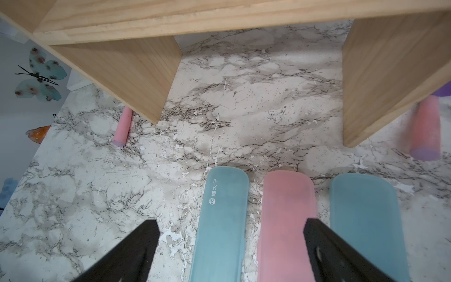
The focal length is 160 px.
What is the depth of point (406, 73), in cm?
14.2
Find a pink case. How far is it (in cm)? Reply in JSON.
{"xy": [289, 205], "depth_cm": 23.1}
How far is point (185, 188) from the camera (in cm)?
29.8
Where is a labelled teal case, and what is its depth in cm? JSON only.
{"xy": [218, 256], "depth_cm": 23.6}
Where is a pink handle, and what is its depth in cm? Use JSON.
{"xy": [119, 140], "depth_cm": 35.2}
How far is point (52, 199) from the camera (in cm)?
36.7
